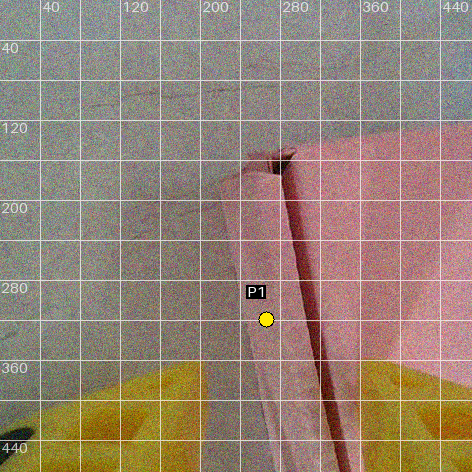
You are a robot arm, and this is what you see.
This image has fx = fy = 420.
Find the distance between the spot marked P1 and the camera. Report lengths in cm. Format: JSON {"answer_cm": 10.3}
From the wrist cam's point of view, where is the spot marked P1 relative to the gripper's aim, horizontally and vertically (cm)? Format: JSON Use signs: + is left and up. {"left_cm": 0.3, "up_cm": 0.6}
